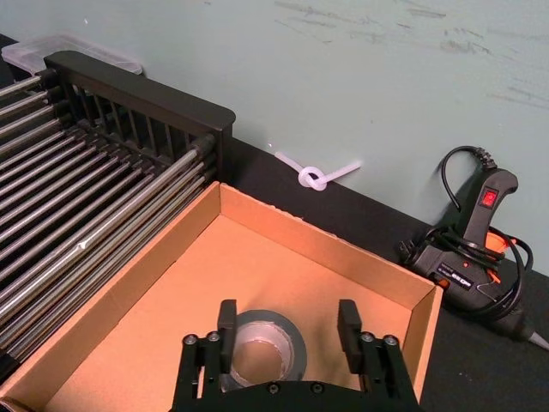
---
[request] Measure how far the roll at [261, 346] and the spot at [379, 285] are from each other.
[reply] 10.7 cm
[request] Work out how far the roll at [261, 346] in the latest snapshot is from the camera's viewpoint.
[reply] 24.6 cm
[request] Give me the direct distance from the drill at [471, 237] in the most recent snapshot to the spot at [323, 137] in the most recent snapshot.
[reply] 16.4 cm
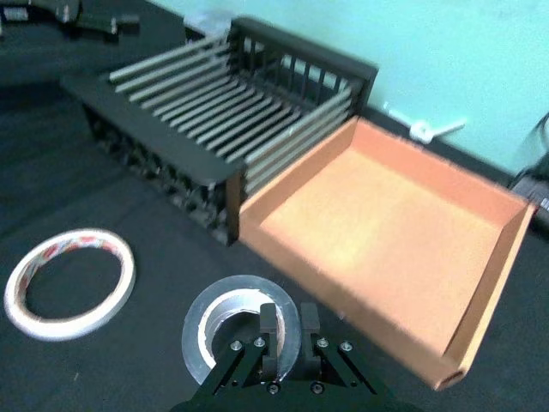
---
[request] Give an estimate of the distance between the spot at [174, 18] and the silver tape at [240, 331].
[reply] 65.7 cm
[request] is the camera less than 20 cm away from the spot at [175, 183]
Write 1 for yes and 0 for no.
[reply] 0
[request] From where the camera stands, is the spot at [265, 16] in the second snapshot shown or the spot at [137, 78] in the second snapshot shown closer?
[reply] the spot at [137, 78] in the second snapshot shown
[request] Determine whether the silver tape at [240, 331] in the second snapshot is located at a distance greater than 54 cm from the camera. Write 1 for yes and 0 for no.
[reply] 0
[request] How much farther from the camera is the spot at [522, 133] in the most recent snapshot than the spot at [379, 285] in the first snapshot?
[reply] 10.8 cm
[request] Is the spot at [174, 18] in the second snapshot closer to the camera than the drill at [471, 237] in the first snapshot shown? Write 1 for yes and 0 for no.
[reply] 0
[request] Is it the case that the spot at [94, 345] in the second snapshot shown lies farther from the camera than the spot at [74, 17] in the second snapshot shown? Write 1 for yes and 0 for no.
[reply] 0
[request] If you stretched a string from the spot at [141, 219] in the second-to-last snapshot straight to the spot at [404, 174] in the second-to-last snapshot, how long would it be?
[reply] 23.6 cm
